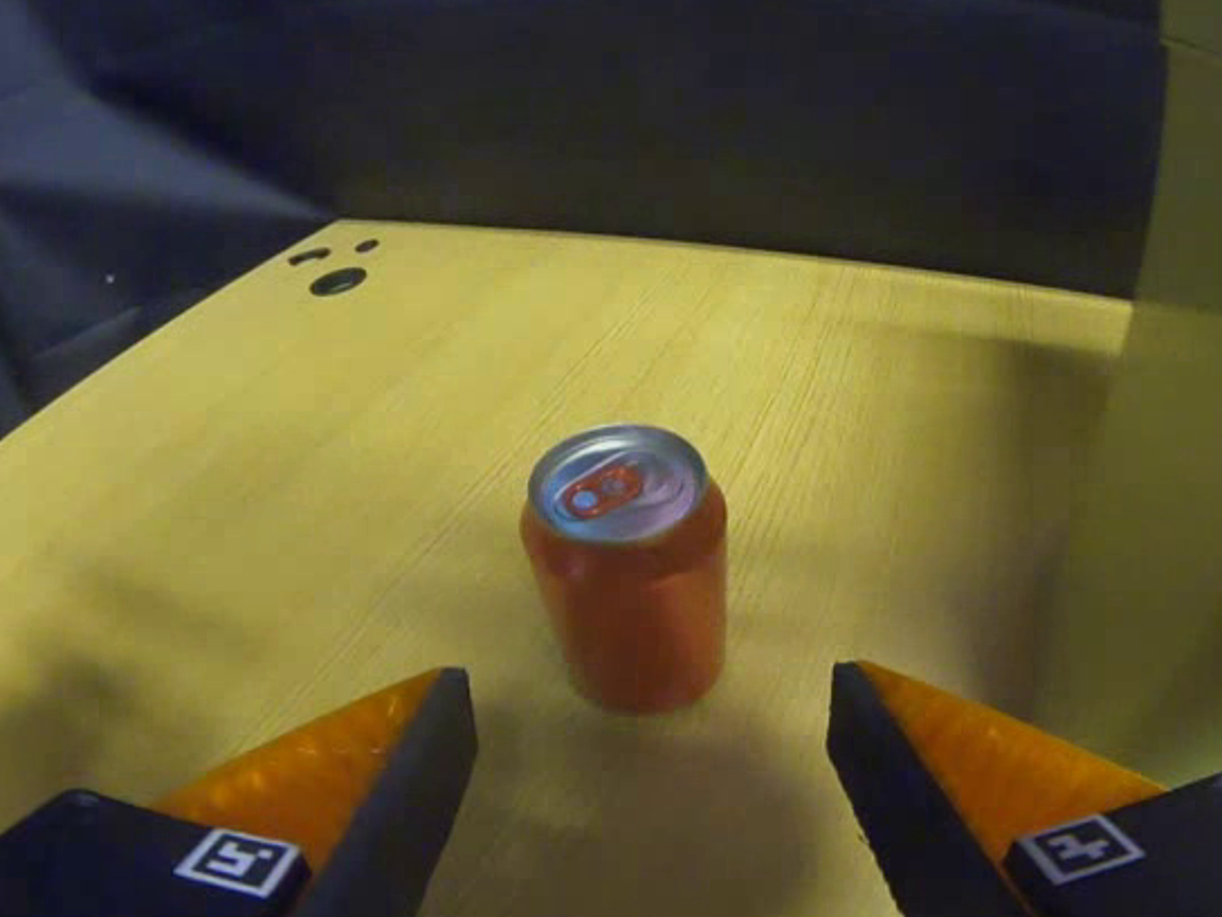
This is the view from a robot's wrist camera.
Can I get the width of the upright pop can (m)?
Approx. 0.058 meters.
How far is the upright pop can from where the picture was taken (m)?
Approx. 0.194 meters.
